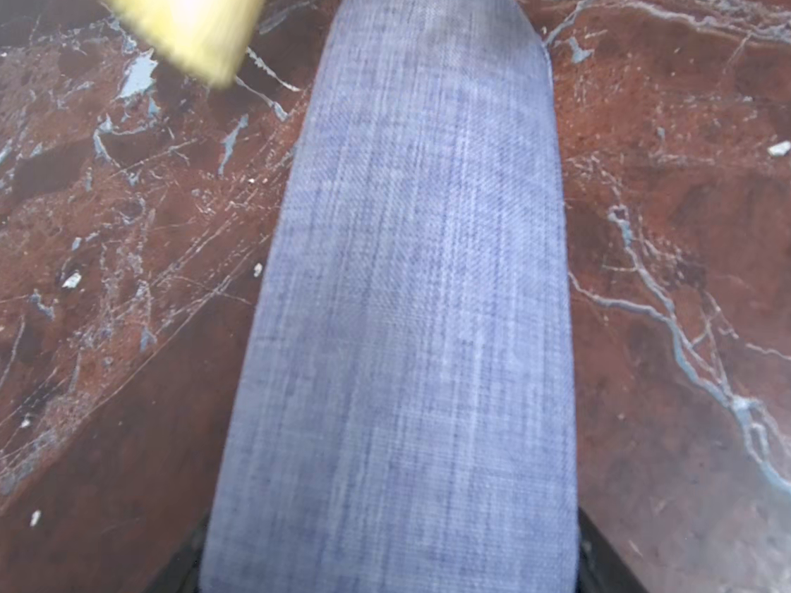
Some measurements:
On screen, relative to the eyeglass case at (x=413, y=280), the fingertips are lower.
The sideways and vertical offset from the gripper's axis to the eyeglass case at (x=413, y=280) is 0.4 cm to the right and 4.6 cm up.
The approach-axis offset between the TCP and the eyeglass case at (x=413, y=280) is 1.4 cm.
